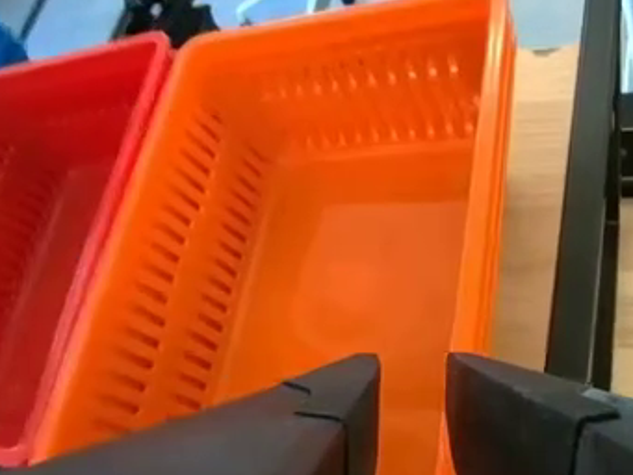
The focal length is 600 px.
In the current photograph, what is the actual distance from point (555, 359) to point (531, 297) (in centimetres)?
18.8

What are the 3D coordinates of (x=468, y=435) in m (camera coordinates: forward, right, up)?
(0.087, 0.023, -0.030)

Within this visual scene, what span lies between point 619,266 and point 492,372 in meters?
0.303

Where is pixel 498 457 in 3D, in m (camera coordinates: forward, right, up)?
(0.076, 0.024, -0.029)

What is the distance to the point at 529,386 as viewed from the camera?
0.076 metres

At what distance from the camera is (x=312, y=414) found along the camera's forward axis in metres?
0.069

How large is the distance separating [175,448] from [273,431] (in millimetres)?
11

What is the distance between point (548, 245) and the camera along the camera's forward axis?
0.370 metres

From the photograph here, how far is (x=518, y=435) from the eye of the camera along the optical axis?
0.072 meters

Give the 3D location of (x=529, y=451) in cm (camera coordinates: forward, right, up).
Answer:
(6.8, 2.5, -2.5)

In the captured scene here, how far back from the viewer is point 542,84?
1.425 feet

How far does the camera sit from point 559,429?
6.2 centimetres

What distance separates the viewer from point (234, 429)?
6.1cm

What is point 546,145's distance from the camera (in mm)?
405

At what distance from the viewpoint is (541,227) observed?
1.240ft
